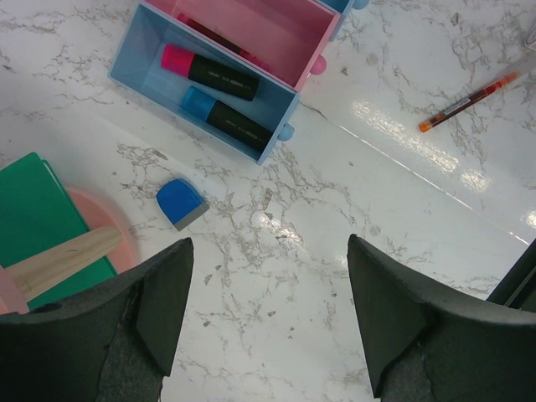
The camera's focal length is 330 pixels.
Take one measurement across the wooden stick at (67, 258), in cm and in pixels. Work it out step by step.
Physical span ≈ 2.9 cm
Edges: (59, 244), (75, 272)
Apparent span = √((75 − 59)² + (272 − 244)²) = 32 px
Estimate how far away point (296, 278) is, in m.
0.409
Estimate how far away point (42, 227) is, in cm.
37.2
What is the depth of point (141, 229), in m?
0.404
